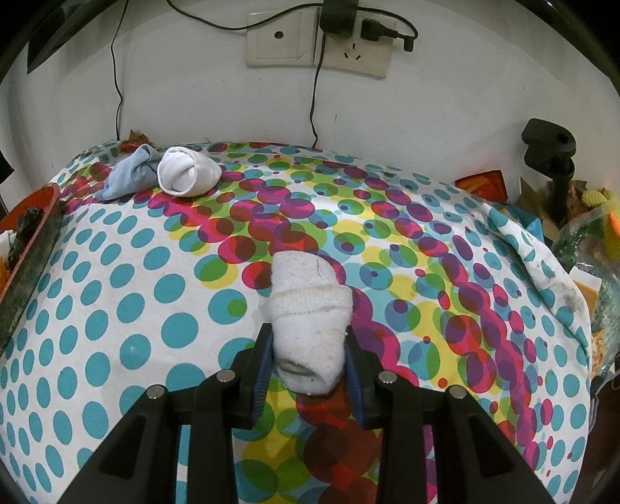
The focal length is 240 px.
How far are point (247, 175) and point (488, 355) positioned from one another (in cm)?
27.5

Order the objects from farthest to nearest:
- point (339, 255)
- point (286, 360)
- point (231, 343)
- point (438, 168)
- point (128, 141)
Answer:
1. point (128, 141)
2. point (438, 168)
3. point (339, 255)
4. point (231, 343)
5. point (286, 360)

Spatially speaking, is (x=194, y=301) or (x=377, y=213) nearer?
(x=194, y=301)

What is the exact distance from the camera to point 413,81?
193 mm

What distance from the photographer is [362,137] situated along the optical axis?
0.877ft

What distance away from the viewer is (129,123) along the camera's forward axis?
0.283 metres

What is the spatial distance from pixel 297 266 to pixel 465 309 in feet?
0.426

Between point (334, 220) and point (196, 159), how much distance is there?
13.9 centimetres

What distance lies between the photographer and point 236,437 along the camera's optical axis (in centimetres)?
9.1

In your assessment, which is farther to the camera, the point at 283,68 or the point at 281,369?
the point at 283,68

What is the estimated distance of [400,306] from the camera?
147mm

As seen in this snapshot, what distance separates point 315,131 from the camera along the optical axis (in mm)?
274

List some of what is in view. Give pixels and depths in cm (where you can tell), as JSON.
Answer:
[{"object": "black stand", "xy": [550, 163]}, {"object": "dotted cloth", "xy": [136, 310], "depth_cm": 12.9}, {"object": "blue sock", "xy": [132, 173], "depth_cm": 18.5}, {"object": "rolled white sock", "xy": [310, 310], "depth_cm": 10.7}]

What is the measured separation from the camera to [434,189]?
258mm

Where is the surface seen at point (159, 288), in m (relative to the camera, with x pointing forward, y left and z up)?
(0.143, 0.102, -0.015)

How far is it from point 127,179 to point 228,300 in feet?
0.614

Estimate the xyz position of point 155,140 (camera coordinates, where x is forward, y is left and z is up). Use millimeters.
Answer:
(310, 260, 219)

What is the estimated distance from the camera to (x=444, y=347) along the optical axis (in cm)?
12.7
